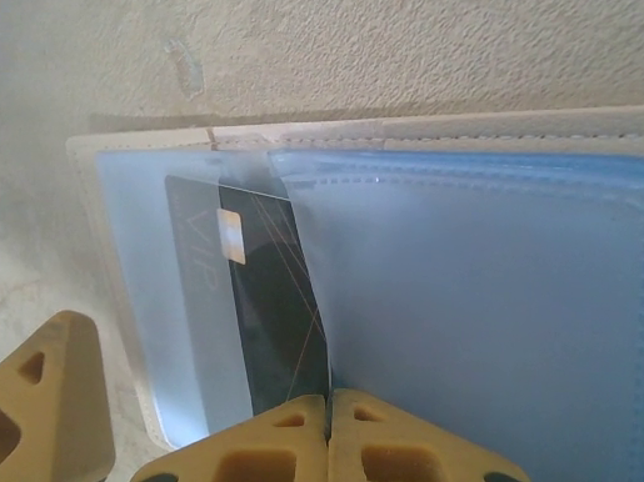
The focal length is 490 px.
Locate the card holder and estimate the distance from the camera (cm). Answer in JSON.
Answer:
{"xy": [494, 317], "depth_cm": 7.6}

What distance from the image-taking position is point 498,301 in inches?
2.95

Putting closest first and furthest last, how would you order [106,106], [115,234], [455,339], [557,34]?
[557,34] → [455,339] → [106,106] → [115,234]

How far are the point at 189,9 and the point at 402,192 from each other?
2.42 inches

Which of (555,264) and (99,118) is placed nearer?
(555,264)

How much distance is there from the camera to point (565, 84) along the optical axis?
6.2cm

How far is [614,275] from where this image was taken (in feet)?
0.208

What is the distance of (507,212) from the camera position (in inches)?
2.75

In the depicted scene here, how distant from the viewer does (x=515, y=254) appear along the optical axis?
7.1 centimetres

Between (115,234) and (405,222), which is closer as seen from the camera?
(405,222)

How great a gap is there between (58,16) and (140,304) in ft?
0.284

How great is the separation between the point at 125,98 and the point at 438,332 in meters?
0.098

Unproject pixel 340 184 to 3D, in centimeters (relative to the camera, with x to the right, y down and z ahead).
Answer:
(0.3, -1.0, 8.7)

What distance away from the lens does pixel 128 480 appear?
0.226 meters

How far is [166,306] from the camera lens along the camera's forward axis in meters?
0.146

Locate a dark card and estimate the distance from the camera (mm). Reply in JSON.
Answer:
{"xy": [266, 305], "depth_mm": 113}

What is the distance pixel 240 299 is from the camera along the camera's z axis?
11.9cm

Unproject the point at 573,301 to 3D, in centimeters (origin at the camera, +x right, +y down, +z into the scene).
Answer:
(3.5, 0.8, 6.8)

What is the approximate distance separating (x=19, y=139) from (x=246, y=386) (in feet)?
0.421
